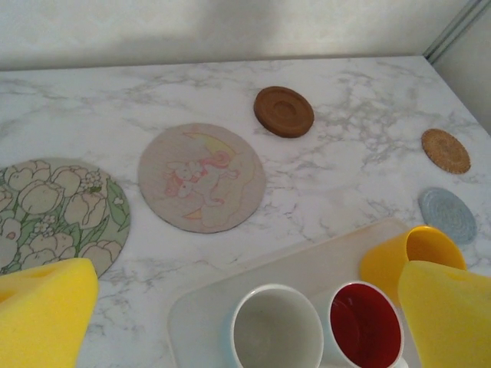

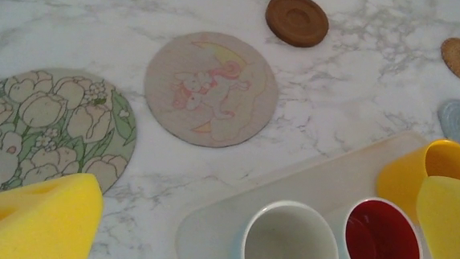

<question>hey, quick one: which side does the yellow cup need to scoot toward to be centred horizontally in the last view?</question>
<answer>left</answer>
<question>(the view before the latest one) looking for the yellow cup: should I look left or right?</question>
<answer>right</answer>
